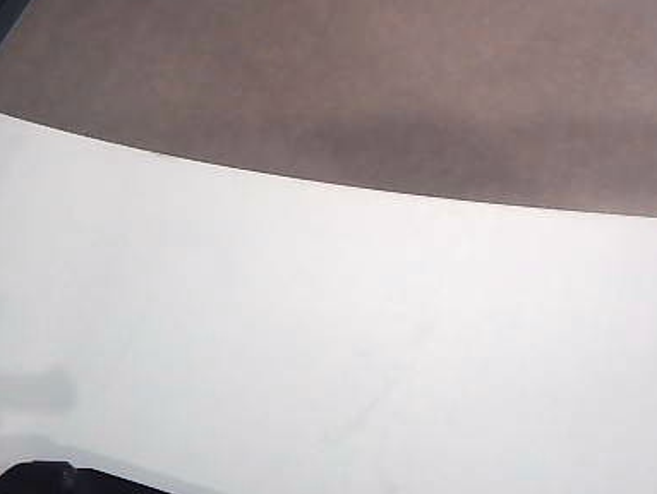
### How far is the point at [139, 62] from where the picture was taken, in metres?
1.53 metres

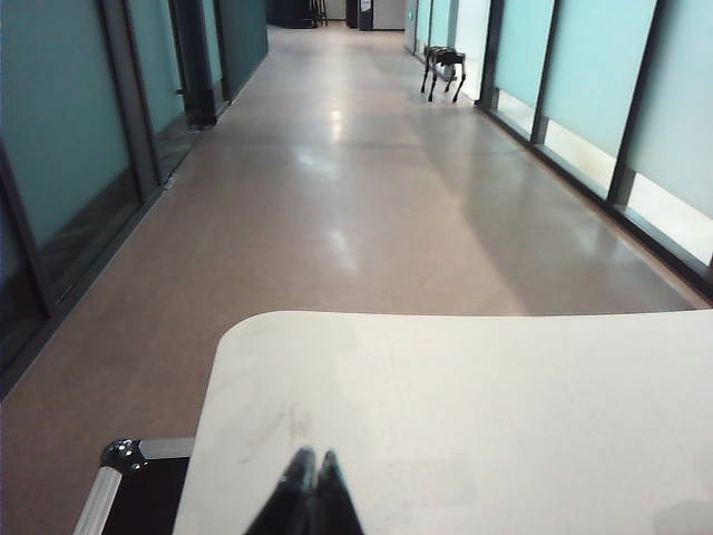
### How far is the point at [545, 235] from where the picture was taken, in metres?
2.20 metres

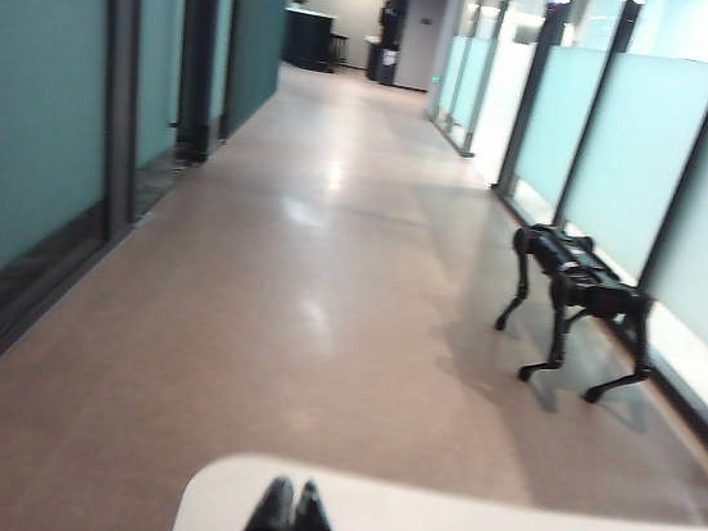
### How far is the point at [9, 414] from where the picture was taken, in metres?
1.44 metres

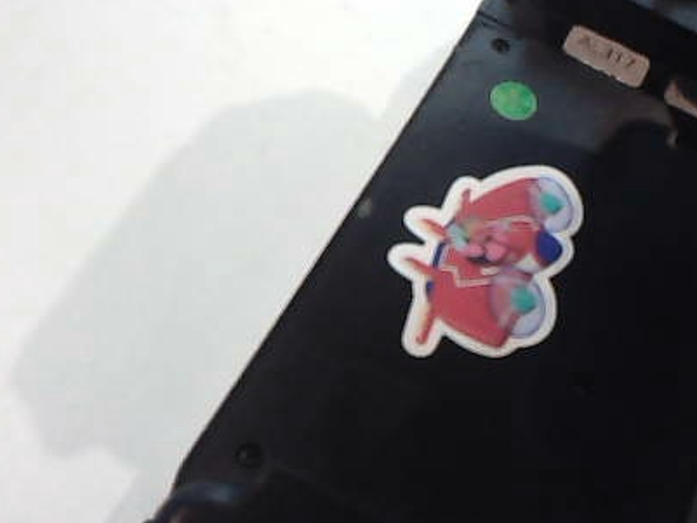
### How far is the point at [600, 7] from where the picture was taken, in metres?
0.17 metres

